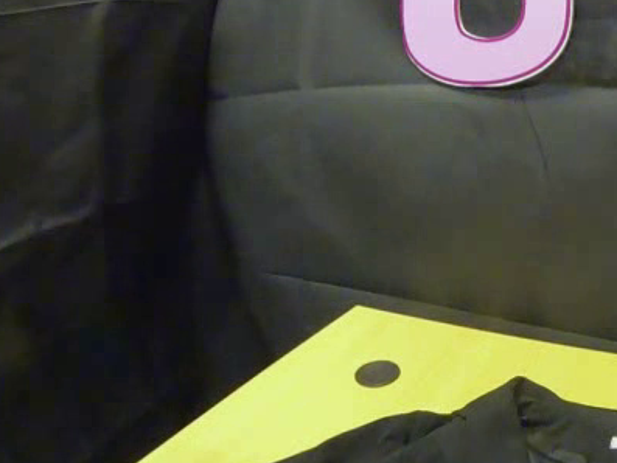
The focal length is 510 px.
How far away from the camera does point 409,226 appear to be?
0.779m

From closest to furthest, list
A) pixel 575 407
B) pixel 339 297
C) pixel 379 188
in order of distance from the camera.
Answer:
pixel 575 407, pixel 379 188, pixel 339 297

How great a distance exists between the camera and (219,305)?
1.126 meters

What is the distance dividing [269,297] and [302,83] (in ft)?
1.604

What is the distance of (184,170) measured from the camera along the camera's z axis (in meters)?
1.038

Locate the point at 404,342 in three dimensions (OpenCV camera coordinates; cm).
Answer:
(12.2, 16.0, 63.9)

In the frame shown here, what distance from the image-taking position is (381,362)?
60.1 cm

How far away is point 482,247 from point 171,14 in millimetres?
796

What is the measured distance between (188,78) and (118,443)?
839 mm

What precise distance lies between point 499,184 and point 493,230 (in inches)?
2.99

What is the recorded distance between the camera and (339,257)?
2.965 feet

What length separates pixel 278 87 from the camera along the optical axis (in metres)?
0.908

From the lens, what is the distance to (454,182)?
70.2 cm

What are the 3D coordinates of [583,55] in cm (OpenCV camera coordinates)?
(30.3, -25.8, 52.9)

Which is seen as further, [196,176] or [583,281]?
[196,176]

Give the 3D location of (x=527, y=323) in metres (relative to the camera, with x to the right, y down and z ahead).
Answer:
(0.311, 0.148, 0.673)

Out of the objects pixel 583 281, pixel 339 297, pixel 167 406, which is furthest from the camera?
pixel 167 406

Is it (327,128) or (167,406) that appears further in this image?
(167,406)

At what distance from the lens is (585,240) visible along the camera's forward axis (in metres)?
0.582

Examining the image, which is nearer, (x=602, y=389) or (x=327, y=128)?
(x=602, y=389)

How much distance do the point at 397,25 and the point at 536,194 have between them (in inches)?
14.04

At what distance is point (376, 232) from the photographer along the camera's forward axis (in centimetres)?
82.9

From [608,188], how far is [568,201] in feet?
0.189
